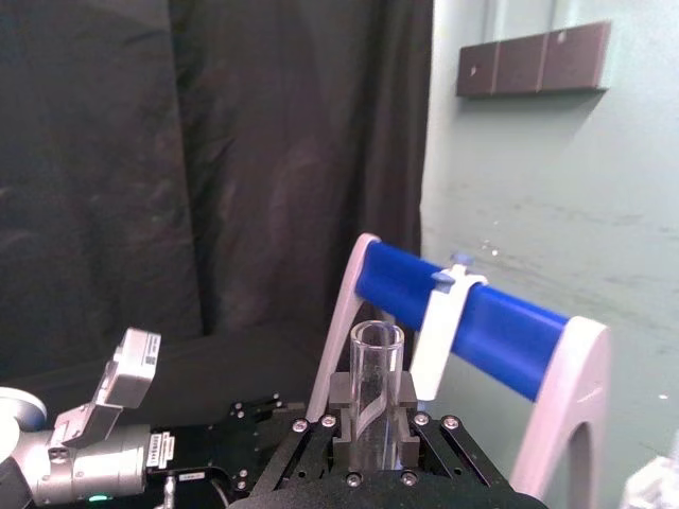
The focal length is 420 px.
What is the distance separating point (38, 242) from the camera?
2.045 ft

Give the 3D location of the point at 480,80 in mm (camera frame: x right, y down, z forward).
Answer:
(250, -311, 737)

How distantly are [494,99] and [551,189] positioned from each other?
19.7 cm

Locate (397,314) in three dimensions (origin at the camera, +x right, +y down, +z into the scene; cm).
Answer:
(6.3, 6.4, 45.4)

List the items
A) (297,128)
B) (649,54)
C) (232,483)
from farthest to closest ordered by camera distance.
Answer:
(297,128), (649,54), (232,483)

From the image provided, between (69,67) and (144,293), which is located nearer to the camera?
(69,67)

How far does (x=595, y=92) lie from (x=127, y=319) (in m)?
0.84

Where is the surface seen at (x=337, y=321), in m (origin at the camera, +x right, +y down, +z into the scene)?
(-0.001, 0.084, 0.527)

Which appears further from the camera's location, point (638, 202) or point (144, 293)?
point (144, 293)

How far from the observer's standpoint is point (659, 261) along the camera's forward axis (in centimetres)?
58.5

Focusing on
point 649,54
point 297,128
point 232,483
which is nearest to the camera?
point 232,483

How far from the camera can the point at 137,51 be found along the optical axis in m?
0.61

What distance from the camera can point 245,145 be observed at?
74.3 cm

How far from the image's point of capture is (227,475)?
364 mm

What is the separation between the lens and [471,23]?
765 mm

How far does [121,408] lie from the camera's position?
0.29 meters

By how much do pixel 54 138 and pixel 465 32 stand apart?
0.72 m

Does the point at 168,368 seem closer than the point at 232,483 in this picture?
No

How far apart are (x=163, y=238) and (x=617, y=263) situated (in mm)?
729

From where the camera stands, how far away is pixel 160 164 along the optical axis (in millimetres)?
673

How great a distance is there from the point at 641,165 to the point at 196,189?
687 millimetres

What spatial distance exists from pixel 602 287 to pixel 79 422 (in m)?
0.70

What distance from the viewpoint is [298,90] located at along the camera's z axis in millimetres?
757
